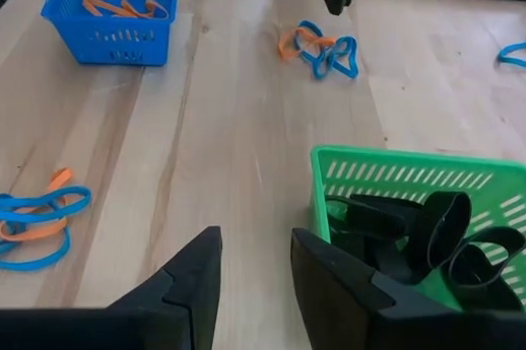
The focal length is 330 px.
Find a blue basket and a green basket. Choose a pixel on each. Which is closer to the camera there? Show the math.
Blue basket: pixel (109, 40), depth ~ 29.9 cm
Green basket: pixel (395, 173), depth ~ 23.0 cm
Comparison: 23.0 < 29.9
Closer: green basket
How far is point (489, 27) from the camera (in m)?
0.431
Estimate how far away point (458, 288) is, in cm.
20.6
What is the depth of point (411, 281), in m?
0.213
